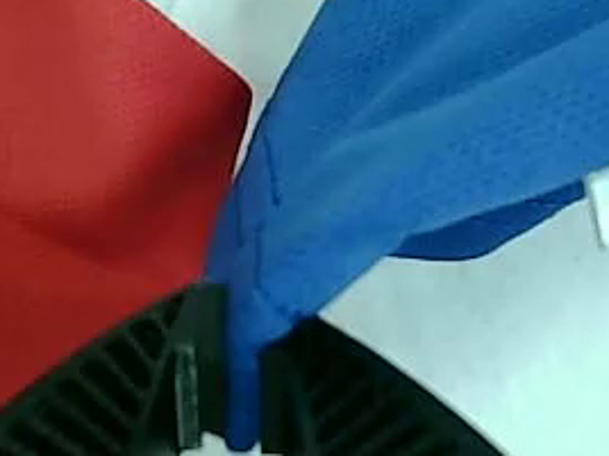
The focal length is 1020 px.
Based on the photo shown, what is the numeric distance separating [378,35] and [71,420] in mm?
70

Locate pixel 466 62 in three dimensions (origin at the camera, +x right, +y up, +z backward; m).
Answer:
(0.021, 0.022, -0.134)

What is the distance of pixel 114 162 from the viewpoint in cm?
16.1

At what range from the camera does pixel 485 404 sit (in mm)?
193

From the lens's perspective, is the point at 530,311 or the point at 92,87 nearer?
the point at 92,87

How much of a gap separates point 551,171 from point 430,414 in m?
0.033

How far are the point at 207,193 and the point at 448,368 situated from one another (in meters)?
0.057

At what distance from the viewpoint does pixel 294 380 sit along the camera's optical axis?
117 millimetres

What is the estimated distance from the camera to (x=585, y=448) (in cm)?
18.9

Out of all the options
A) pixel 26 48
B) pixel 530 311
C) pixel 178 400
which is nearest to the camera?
pixel 178 400

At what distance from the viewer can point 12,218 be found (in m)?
0.163

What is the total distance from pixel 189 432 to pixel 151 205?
0.058 metres

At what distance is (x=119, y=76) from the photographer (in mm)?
157

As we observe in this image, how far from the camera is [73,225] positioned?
0.537 feet

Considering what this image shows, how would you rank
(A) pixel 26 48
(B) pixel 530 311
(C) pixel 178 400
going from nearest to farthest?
(C) pixel 178 400, (A) pixel 26 48, (B) pixel 530 311

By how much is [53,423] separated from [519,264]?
4.19 inches

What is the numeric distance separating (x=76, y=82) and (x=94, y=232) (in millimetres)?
25

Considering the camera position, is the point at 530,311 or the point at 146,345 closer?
the point at 146,345

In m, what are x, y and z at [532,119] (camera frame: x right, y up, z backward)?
(0.027, 0.013, -0.121)

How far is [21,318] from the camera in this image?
0.548 feet

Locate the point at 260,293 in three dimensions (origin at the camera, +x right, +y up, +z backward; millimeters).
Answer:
(-5, -8, -127)

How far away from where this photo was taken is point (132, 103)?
159 mm
